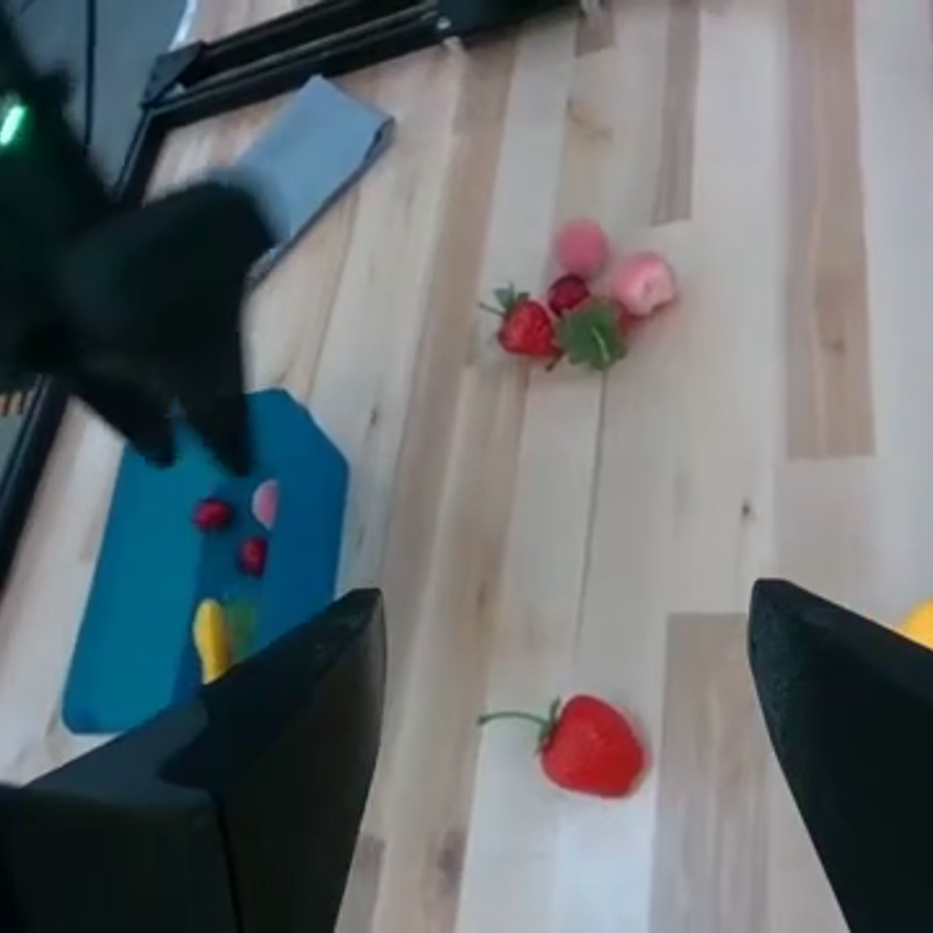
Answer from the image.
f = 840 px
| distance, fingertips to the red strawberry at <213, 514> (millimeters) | 449 |
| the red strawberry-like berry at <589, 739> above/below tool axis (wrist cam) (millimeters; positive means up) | -170 |
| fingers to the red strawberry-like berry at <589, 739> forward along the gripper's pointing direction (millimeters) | 197 |
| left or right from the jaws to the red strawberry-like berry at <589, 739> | right |
